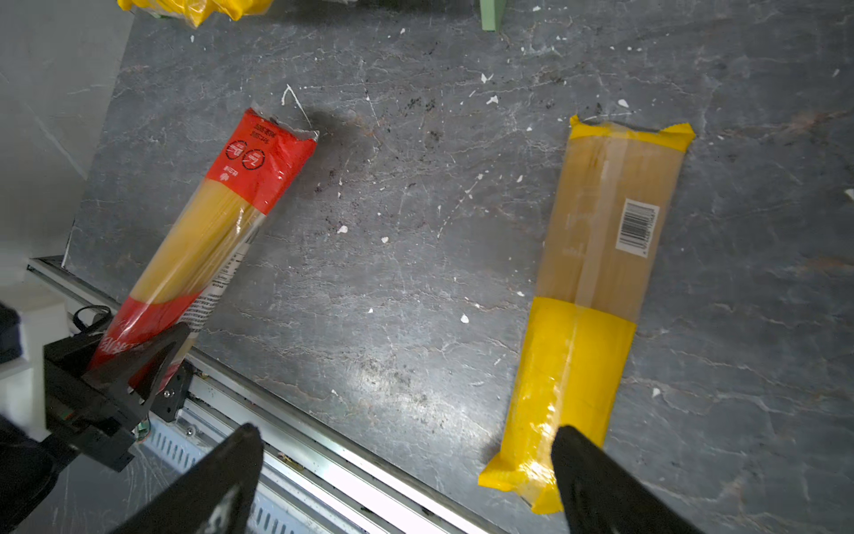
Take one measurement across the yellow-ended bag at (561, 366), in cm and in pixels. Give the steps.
Physical size ≈ 28.0 cm
Edge pixels: (523, 497), (632, 130)
Apparent size = √((632 − 523)² + (497 − 130)²) = 383 px
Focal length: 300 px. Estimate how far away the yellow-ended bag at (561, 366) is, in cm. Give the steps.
Depth = focal length × physical size / apparent size = 300 × 28.0 / 383 = 21.9 cm
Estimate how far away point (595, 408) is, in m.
0.217
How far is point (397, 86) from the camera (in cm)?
32.7
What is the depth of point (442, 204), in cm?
30.1
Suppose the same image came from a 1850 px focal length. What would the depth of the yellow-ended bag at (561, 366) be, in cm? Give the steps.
Depth = focal length × physical size / apparent size = 1850 × 28.0 / 383 = 135.2 cm
